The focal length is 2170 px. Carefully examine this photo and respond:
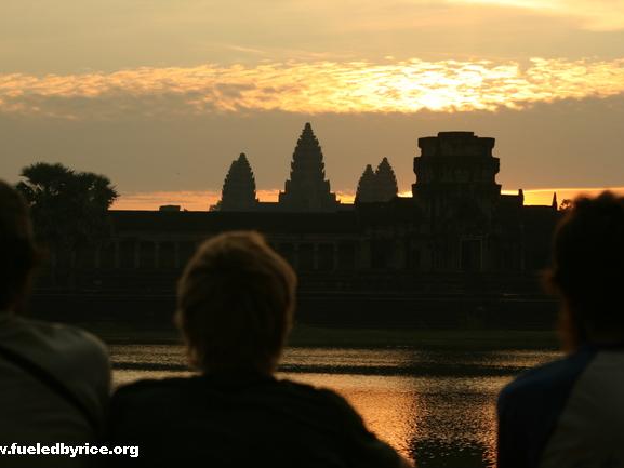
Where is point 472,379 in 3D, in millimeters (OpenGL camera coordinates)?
(4129, -3767, -56069)

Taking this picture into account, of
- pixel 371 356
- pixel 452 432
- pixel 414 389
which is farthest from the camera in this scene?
pixel 371 356

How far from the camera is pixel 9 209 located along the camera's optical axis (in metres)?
6.51

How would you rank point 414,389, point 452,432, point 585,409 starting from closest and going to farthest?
point 585,409, point 452,432, point 414,389

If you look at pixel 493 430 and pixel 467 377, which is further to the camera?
pixel 467 377

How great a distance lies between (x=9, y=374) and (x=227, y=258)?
0.71 meters

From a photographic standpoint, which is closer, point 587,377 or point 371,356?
point 587,377

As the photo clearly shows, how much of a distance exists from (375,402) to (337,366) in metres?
17.2

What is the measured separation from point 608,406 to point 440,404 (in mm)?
38189

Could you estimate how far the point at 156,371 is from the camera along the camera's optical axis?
54.5 meters

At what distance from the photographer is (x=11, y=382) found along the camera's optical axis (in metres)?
6.22

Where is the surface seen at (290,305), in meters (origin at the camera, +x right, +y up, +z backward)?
(-0.06, -0.21, -6.34)

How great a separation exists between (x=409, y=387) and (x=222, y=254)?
44840 mm

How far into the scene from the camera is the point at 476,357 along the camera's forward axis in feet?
238

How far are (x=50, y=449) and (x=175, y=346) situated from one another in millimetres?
71477

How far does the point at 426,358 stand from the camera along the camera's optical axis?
2771 inches

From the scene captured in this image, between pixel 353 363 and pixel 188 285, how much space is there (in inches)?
2264

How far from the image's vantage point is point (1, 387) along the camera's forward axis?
6.20 m

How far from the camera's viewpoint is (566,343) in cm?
660

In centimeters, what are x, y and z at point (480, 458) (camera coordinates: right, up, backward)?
(232, -310, -2994)

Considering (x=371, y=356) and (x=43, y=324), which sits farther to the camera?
(x=371, y=356)

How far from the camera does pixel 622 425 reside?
19.8ft

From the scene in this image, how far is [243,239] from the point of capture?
20.9 ft
